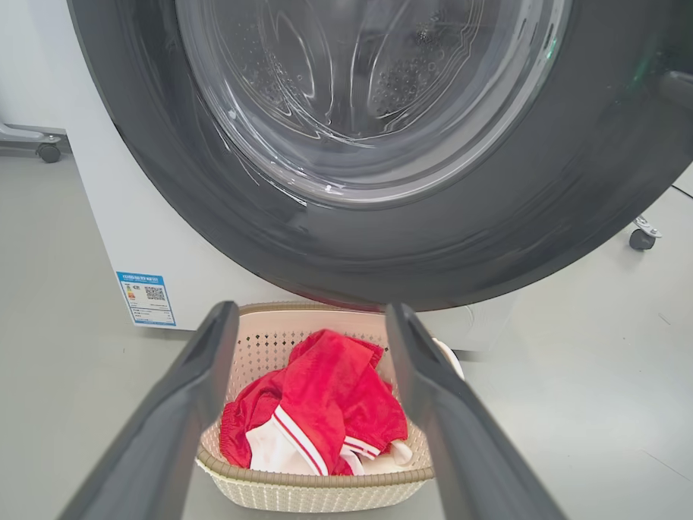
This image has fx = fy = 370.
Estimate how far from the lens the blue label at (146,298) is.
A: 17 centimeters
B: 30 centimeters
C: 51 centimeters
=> C
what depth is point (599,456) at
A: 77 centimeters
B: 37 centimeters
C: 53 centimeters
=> C
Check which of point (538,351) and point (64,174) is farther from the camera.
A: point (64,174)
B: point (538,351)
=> A
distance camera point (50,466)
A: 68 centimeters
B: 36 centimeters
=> B
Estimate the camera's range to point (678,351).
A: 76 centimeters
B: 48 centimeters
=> A
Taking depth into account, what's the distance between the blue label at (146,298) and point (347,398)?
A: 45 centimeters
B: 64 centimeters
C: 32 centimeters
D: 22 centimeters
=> C
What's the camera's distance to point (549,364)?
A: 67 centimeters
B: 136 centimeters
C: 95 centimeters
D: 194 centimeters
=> A
